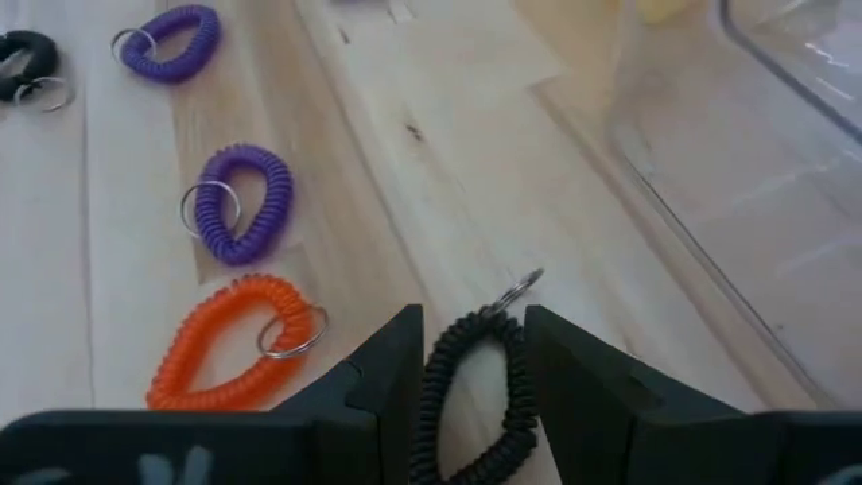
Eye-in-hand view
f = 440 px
Operator: What would the camera-frame (x right, y up, z forward) coordinates of the black coil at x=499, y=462 be, in mm, if you shifted the origin to the gripper's fingertips?
Robot: (8, -43, 13)
